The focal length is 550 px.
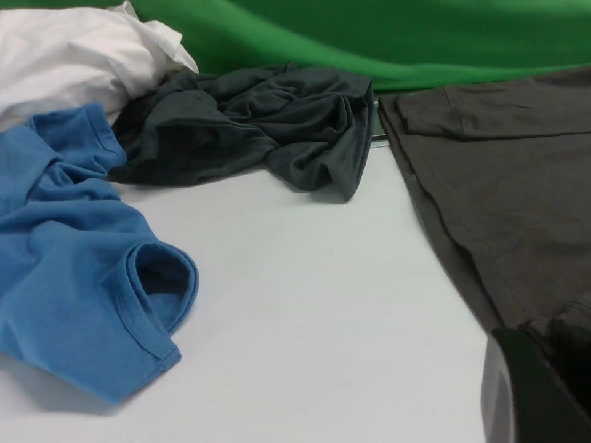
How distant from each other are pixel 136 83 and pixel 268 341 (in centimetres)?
29.4

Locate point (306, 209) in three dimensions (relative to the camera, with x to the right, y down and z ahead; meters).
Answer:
(0.009, -0.010, 0.473)

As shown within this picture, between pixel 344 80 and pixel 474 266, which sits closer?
pixel 474 266

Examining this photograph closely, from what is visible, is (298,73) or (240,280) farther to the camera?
(298,73)

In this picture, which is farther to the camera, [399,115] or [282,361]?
[399,115]

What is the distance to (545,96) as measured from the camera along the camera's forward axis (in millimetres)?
607

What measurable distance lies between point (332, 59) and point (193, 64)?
0.15m

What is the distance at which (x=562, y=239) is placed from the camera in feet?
1.30

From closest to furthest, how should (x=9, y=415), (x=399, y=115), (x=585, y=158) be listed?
(x=9, y=415), (x=585, y=158), (x=399, y=115)

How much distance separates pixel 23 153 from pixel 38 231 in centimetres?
9.4

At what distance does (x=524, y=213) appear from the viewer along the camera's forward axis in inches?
16.97

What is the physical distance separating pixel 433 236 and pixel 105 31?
0.34 metres

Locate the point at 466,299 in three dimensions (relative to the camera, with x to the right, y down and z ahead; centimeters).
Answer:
(11.2, 5.2, 35.9)

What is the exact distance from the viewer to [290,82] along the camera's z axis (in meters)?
0.55

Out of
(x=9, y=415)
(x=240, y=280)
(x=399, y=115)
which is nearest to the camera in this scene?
(x=9, y=415)

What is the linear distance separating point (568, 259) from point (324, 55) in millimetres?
349

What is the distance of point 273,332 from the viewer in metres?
0.35

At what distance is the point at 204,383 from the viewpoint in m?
0.33

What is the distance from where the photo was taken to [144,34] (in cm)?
52.3

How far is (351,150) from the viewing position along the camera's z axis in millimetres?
509

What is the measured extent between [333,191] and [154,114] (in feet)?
0.55

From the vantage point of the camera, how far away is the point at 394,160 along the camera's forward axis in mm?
525

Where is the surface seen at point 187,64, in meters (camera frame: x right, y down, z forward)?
(-0.104, -0.152, 0.549)
